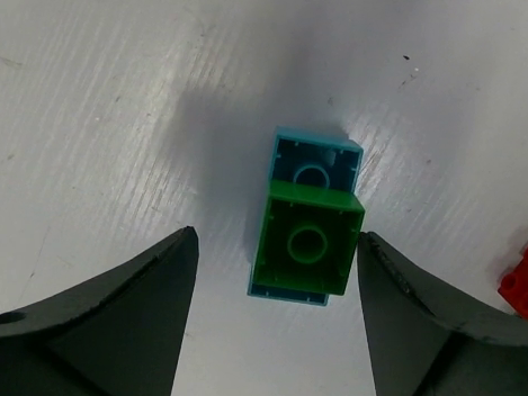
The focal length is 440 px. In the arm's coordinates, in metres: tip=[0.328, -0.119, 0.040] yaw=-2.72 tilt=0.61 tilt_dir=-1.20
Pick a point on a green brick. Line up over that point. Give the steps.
Green brick: pixel (311, 224)
Going straight down, the gripper lands at: (275, 239)
Error right in the picture ≈ 0.011 m
Error up in the picture ≈ 0.007 m
Picture right, in the arm's axes = (cos(yaw), sin(yaw)) = (cos(-2.72), sin(-2.72)) = (-0.912, -0.409)
Picture up, in the arm's axes = (-sin(yaw), cos(yaw)) = (0.409, -0.912)
Move = error right × picture right + error up × picture up = 0.011 × (-0.912, -0.409) + 0.007 × (0.409, -0.912) = (-0.007, -0.011) m
Goal = tip + move = (0.328, -0.119) + (-0.007, -0.011) = (0.321, -0.130) m
Length of the move = √((-0.007)² + (-0.011)²) = 0.013 m
Lined up before moving (within 0.02 m)? 0.013 < 0.02, so yes
